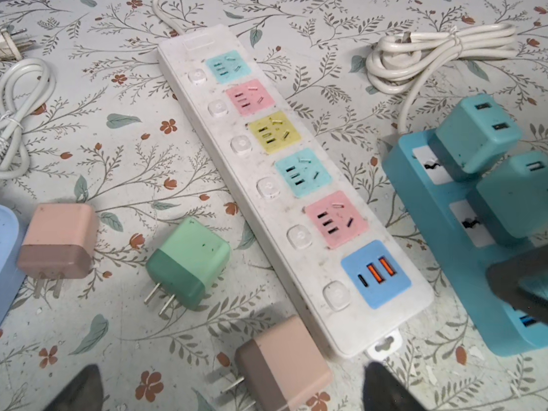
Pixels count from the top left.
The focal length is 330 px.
The span of the white power strip along its longest direction is 31 cm.
Edge to edge, the white power strip spans 8 cm.
The camera is separated from the teal socket block at pixel (523,197) by 20 cm.
